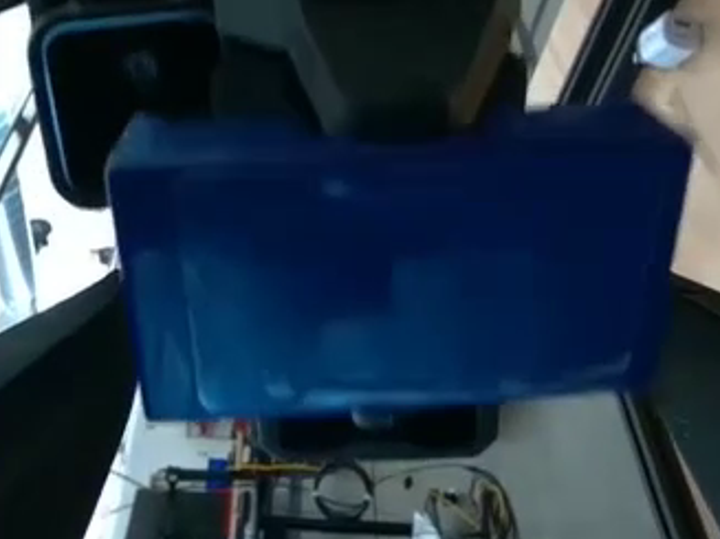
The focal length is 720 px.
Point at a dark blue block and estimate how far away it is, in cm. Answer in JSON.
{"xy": [437, 273], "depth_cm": 7.8}
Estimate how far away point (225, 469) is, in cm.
348.0
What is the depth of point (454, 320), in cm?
8.1
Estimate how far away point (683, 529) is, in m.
0.442
